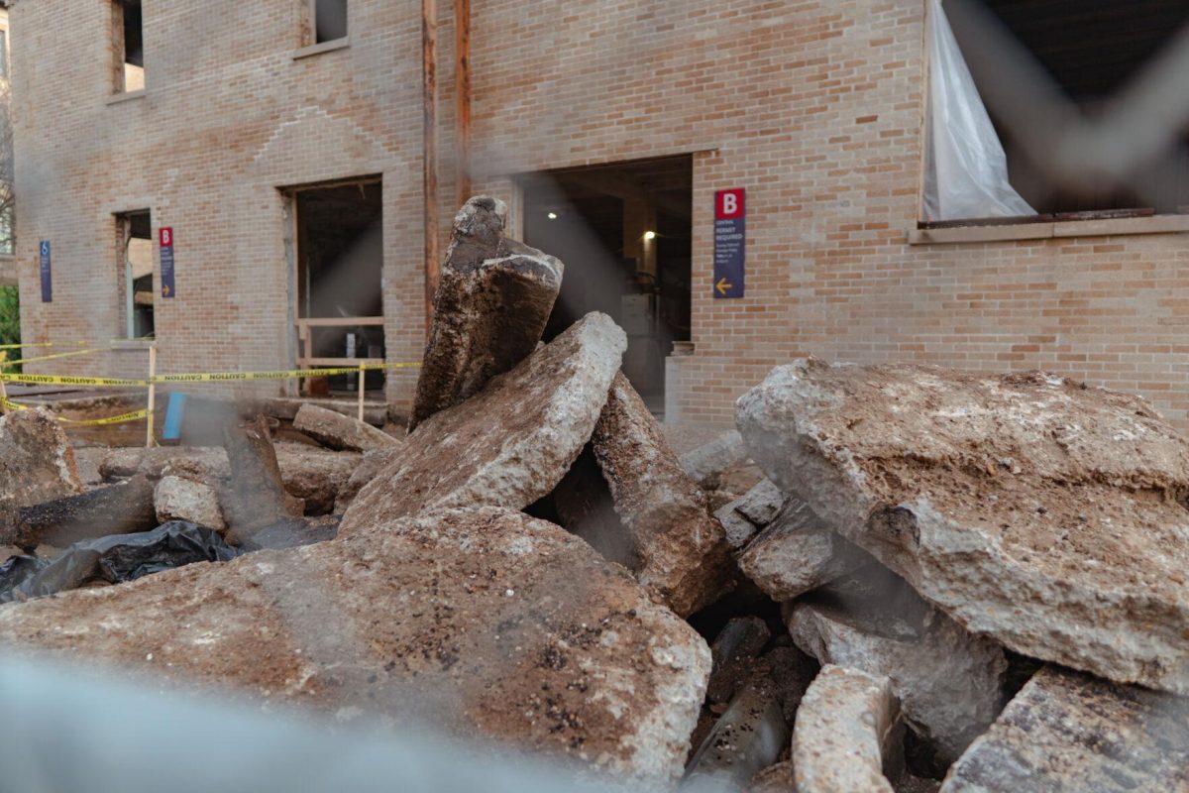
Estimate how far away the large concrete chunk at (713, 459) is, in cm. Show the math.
Endpoints: (688, 475), (744, 446)
Physical span ≈ 28.2 cm
Apparent span = sqrt((744 - 688)^2 + (475 - 446)^2) = 63 px
Focal length ≈ 740 px
Distance = focal length * physical span / apparent span = 740 * 28.2 / 63 = 331.2 cm
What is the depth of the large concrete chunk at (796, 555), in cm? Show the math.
Endpoints: (786, 497), (864, 563)
Physical span ≈ 26.1 cm
Apparent span = sqrt((864 - 786)^2 + (563 - 497)^2) = 102 px
Distance = focal length * physical span / apparent span = 740 * 26.1 / 102 = 189.4 cm
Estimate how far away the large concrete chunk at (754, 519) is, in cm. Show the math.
Endpoints: (725, 537), (786, 497)
Physical span ≈ 23.8 cm
Apparent span = sqrt((786 - 725)^2 + (537 - 497)^2) = 73 px
Distance = focal length * physical span / apparent span = 740 * 23.8 / 73 = 241.3 cm
